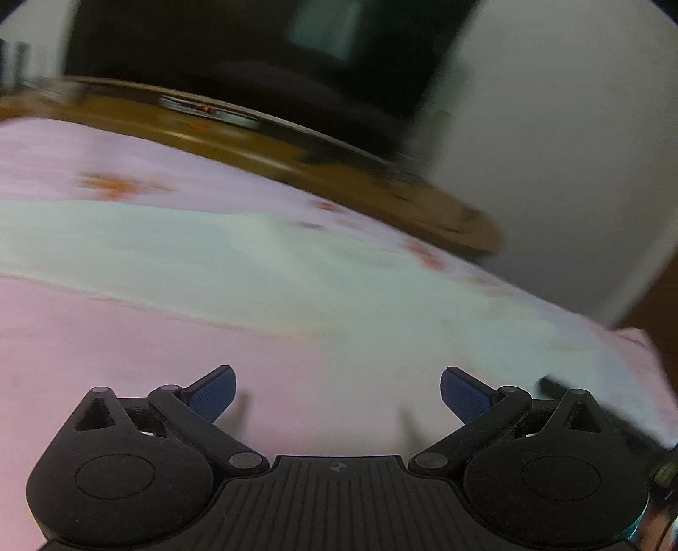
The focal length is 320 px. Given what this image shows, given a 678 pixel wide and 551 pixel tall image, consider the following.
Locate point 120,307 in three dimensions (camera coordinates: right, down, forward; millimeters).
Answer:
(-133, 9, 160)

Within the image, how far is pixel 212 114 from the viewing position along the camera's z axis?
70.0cm

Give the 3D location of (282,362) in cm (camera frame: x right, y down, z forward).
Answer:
(-3.5, 4.1, 18.8)

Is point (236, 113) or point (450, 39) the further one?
point (236, 113)

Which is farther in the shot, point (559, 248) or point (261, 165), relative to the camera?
point (559, 248)

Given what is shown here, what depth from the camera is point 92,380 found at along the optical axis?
122mm

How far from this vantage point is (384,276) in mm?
305

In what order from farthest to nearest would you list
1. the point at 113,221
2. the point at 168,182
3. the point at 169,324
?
the point at 168,182
the point at 113,221
the point at 169,324

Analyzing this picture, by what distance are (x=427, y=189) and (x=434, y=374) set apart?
0.879 meters

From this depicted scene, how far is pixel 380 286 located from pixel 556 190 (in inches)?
47.19

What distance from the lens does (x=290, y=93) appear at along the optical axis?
0.677m

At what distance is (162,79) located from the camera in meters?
0.613

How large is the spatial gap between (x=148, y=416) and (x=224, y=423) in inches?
2.68

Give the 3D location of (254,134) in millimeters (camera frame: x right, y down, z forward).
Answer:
(-224, -416, 743)

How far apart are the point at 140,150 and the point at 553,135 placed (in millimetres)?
1276

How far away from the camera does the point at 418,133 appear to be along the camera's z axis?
0.854 meters

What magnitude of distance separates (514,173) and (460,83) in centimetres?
39.7

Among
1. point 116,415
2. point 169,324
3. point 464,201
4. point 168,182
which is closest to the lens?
point 116,415

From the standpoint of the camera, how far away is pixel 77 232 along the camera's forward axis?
17.8 cm

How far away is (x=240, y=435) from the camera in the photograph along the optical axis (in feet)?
0.470

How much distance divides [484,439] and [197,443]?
0.072 m

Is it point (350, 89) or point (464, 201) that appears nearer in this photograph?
point (350, 89)

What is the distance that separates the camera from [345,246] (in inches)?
12.44
